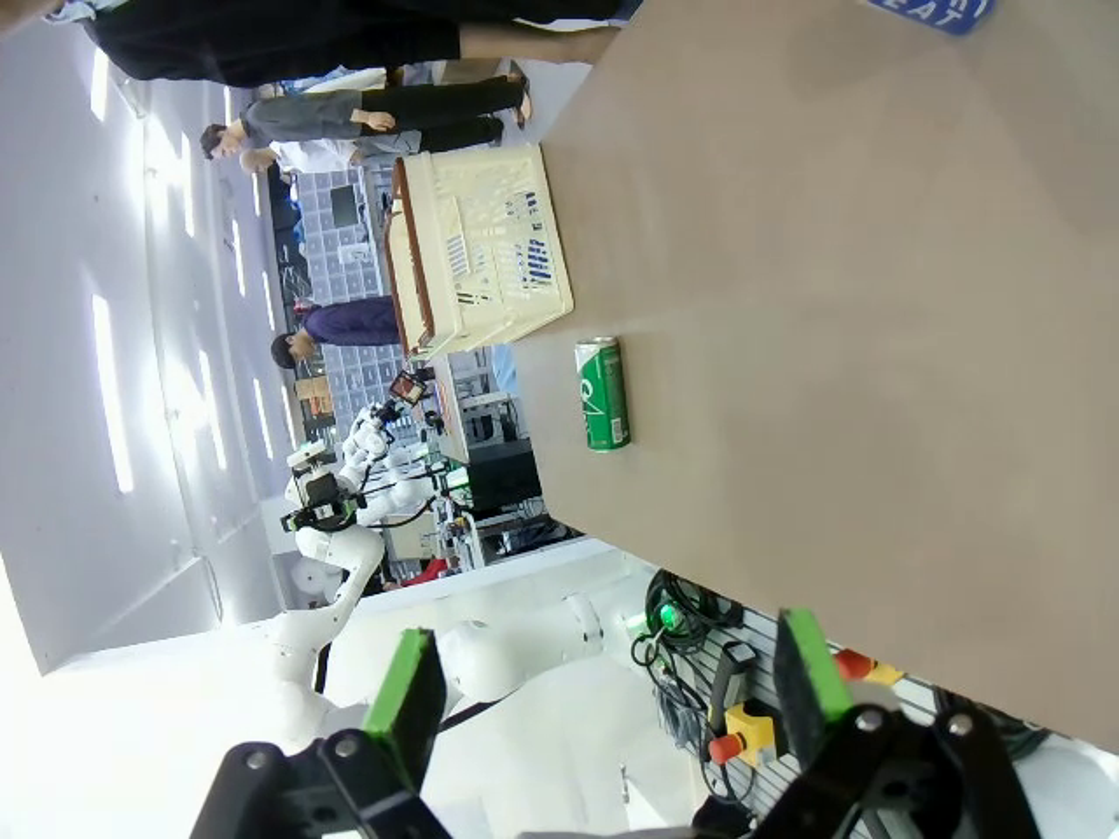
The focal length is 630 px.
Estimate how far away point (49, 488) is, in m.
1.94
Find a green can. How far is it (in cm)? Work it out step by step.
Position in the image: (597, 353)
Endpoints: (595, 337), (610, 450)
Size in the image = √((610 − 595)² + (450 − 337)²) = 114 px
True size ≈ 13.3 cm
Distance from the camera = focal length × true size / size in the image = 630 × 13.3 / 114 = 73.5 cm
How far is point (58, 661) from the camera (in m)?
1.65
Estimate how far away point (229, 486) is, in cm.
447.7
